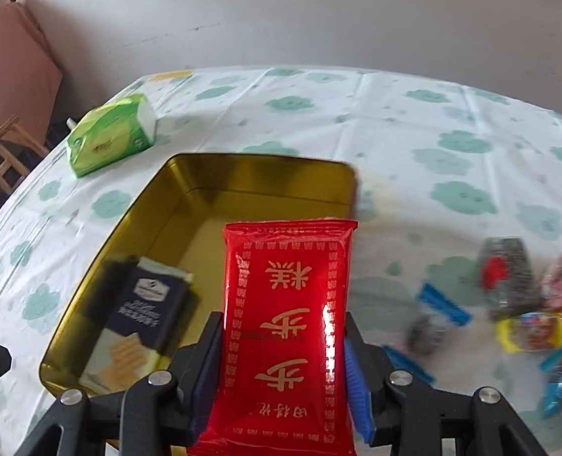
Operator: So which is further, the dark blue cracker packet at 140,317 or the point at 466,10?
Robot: point at 466,10
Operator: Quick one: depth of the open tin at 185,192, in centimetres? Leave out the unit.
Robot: 30.1
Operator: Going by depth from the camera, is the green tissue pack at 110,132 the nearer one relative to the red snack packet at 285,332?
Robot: No
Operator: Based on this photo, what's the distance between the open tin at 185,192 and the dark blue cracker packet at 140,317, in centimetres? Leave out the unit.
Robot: 14.1
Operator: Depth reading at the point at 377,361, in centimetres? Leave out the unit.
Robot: 8.3
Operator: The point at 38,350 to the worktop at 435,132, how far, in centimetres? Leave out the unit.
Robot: 49.3
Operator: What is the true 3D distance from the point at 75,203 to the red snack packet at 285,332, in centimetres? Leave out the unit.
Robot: 37.8
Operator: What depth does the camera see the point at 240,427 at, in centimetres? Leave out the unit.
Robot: 8.7
